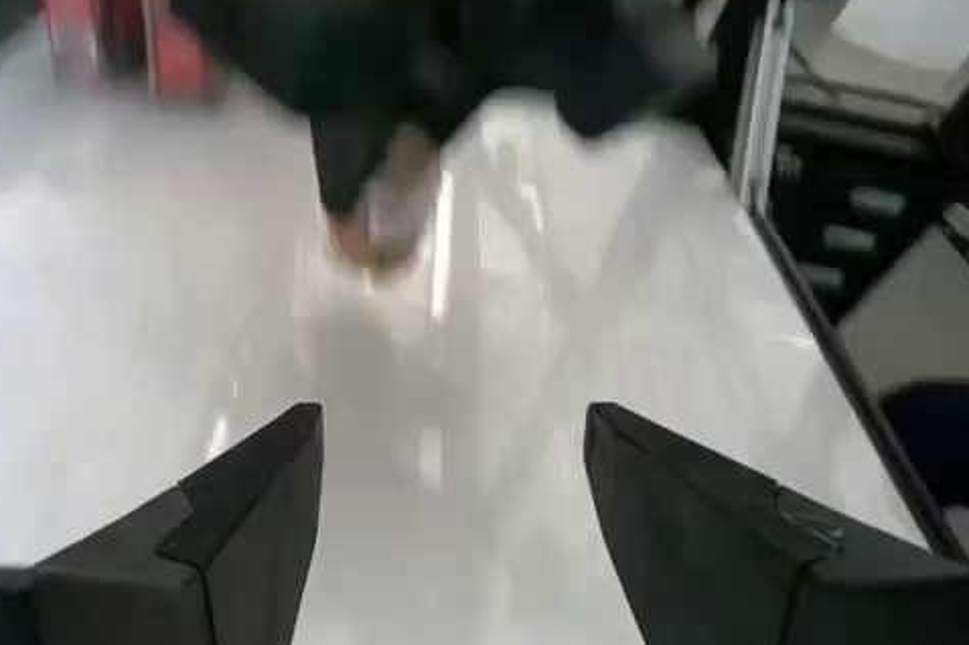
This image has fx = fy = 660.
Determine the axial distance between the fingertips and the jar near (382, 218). Still 167 mm.
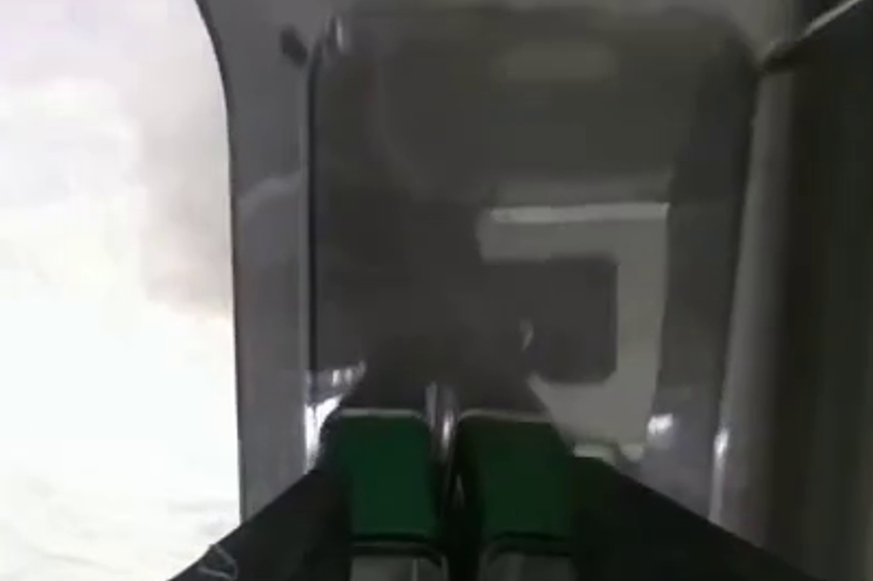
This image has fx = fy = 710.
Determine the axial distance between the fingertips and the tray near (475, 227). Still 109 mm.
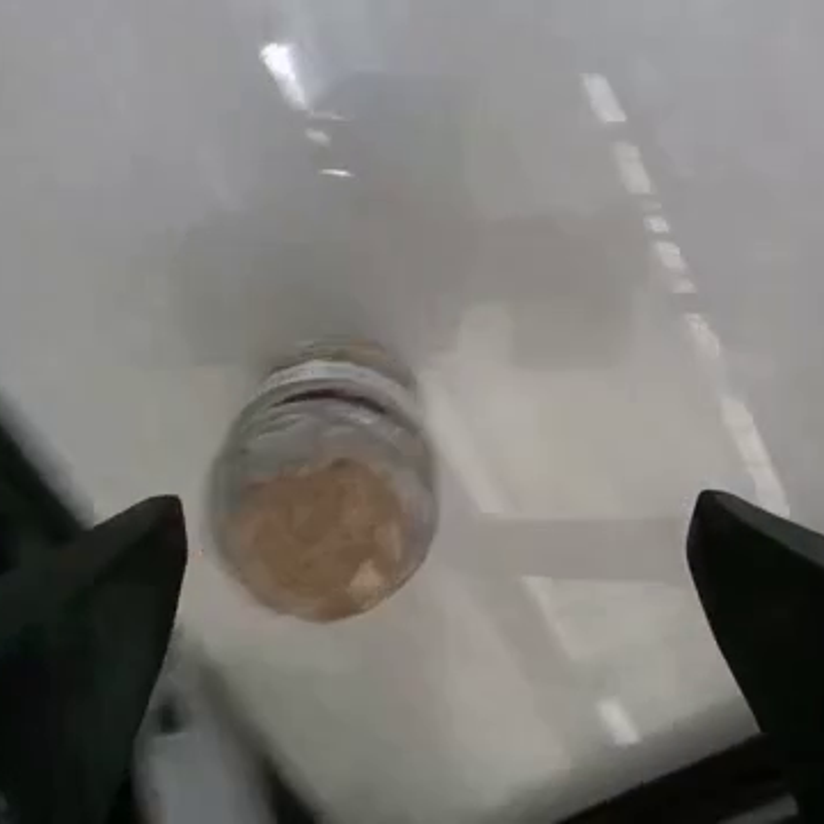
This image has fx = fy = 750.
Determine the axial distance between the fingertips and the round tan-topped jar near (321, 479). Still 12 mm.
